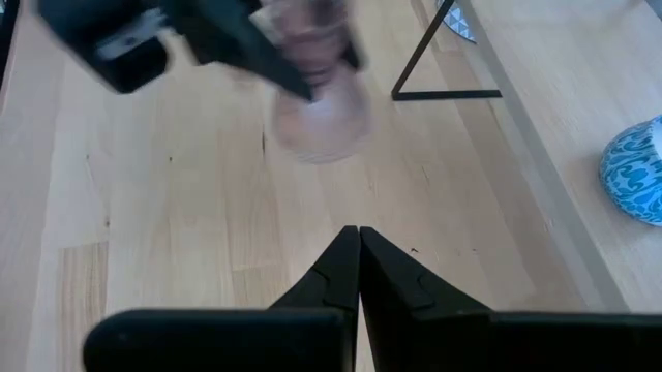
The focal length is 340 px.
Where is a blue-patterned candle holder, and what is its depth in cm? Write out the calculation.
Pixel: (631, 166)
Edge pixels: (630, 128), (630, 215)
Apparent size = 215 - 128 = 87 px
Real size ≈ 5.0 cm
Distance from the camera = focal length * real size / apparent size = 340 * 5.0 / 87 = 19.5 cm
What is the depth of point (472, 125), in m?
0.406
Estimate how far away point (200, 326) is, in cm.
3.4
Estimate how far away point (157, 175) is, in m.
0.306
